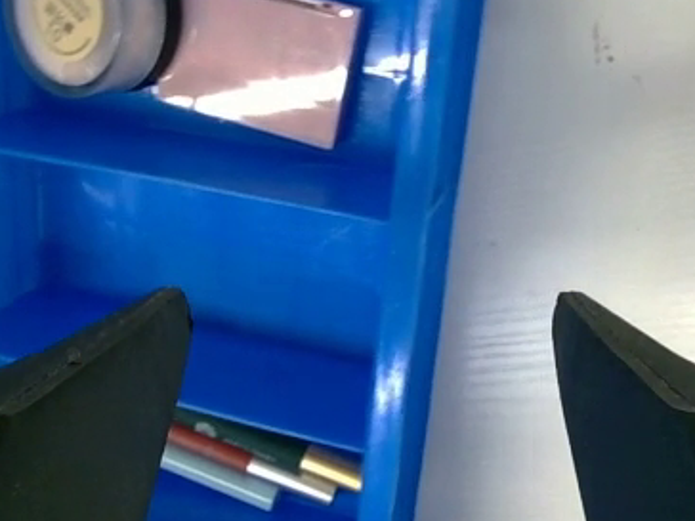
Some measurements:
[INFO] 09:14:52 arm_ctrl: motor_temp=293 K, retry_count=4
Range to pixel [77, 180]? 32.4 centimetres
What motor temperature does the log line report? 293 K
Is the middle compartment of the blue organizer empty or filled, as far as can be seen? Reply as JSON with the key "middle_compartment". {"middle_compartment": "empty"}
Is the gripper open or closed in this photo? Open
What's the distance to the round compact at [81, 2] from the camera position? 25.6 centimetres
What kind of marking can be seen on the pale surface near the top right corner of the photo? There are a few small dark smudges or scuffs on it.
